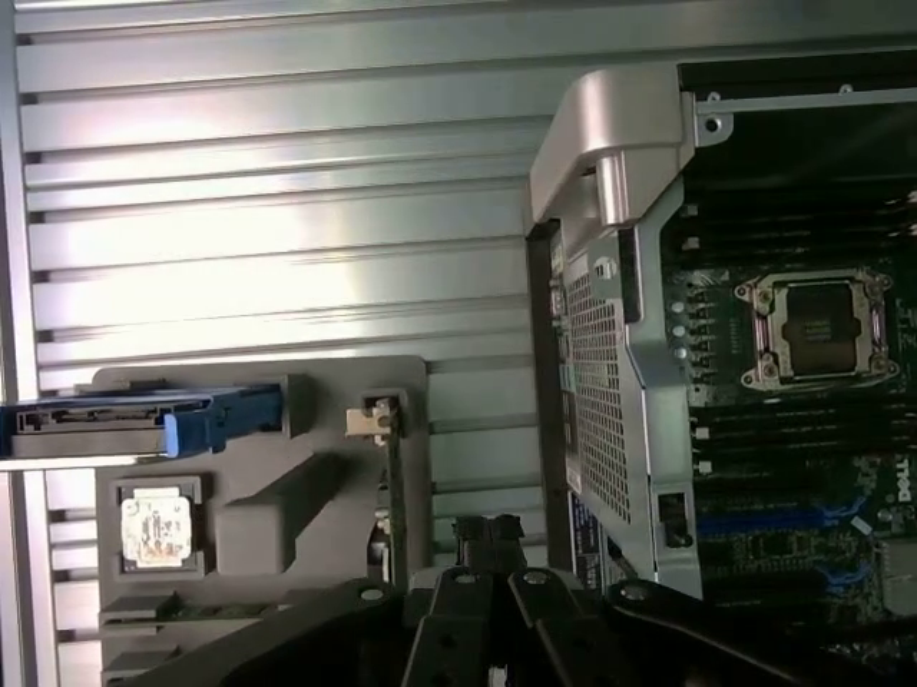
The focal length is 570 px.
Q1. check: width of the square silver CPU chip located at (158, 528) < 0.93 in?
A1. no

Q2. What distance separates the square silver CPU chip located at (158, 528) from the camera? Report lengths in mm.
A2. 345 mm

